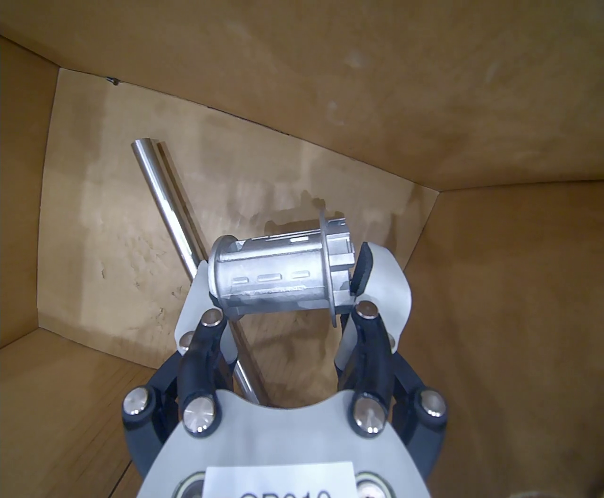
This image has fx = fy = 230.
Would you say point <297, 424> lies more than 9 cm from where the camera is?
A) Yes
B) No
B
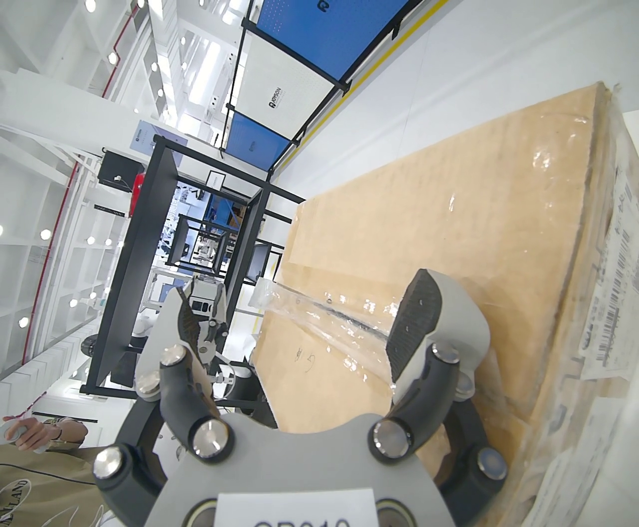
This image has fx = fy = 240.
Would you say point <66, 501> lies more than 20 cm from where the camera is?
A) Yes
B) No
A
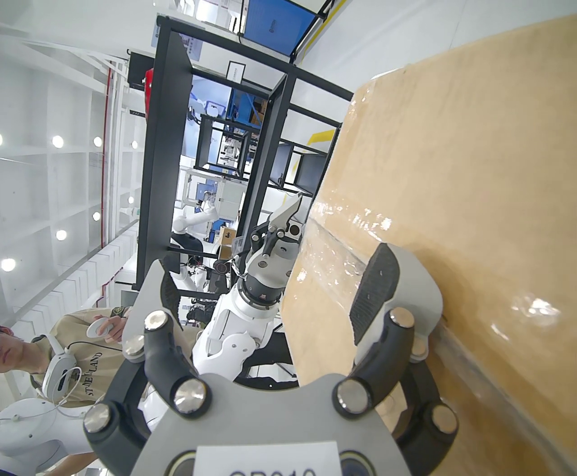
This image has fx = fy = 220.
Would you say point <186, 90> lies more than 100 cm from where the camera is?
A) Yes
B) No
B
